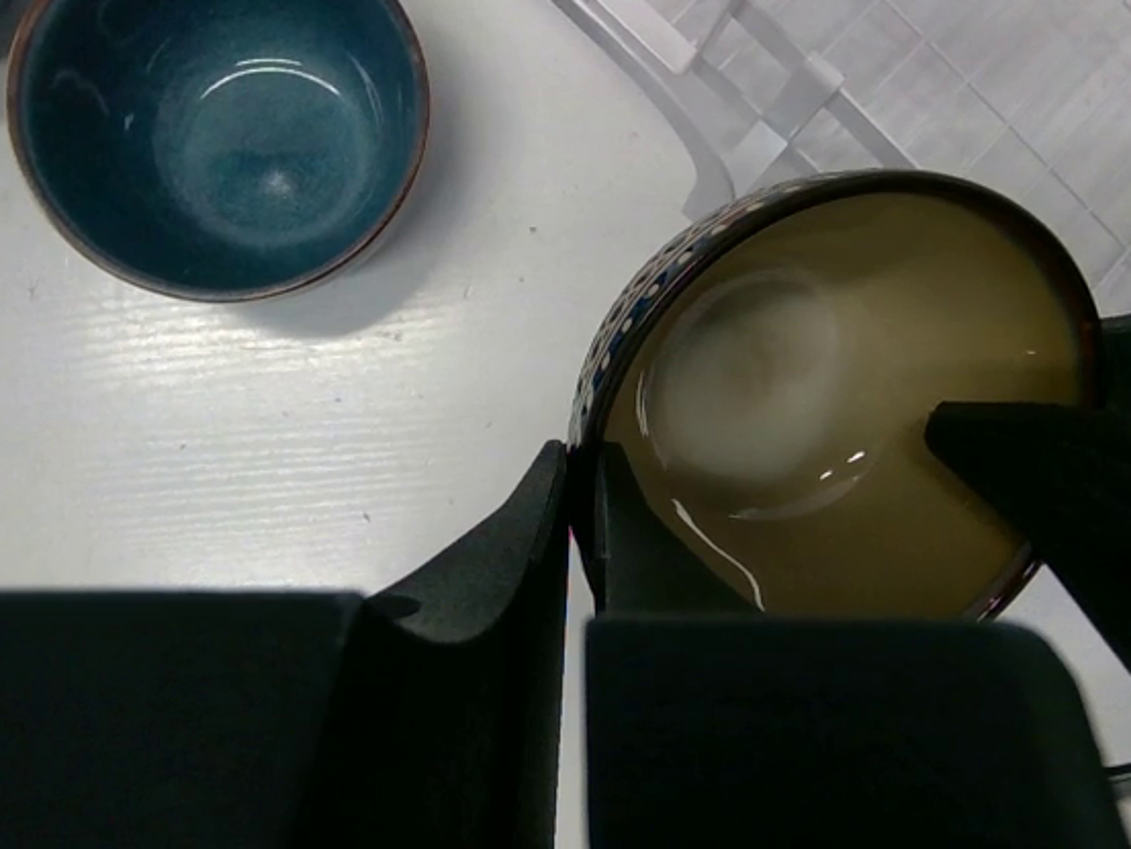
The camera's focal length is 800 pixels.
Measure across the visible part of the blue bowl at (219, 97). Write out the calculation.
Real size: about 13.8 cm
Edges: (9, 103), (428, 103)
Size in pixels = 428 - 9 = 419 px
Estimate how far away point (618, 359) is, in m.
0.13
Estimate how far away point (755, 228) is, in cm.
13.4
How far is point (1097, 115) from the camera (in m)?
0.40
